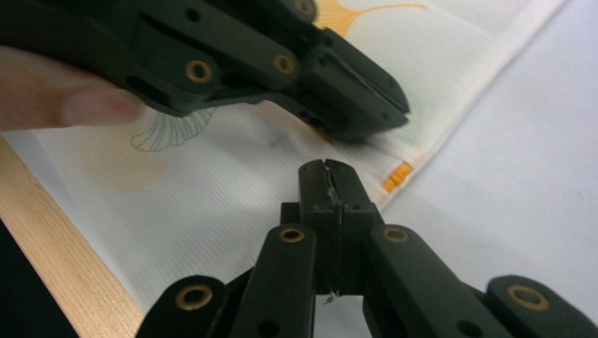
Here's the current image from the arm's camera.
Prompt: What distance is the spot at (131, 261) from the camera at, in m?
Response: 0.119

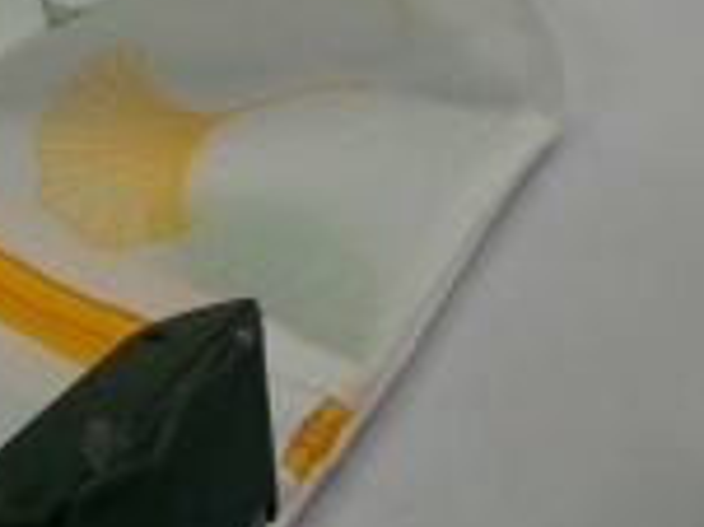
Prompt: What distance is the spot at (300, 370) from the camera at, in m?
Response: 0.165

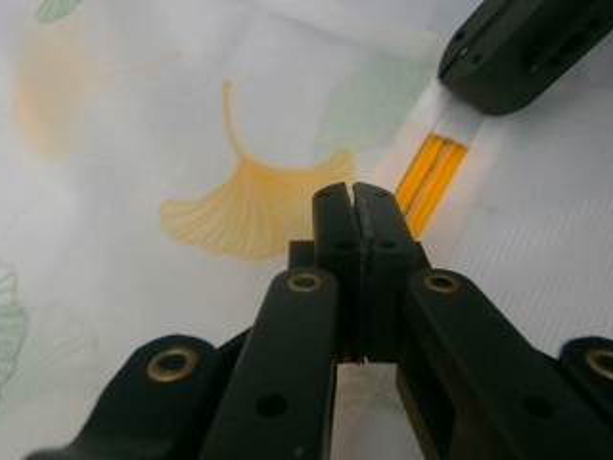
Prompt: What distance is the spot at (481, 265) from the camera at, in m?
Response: 0.106

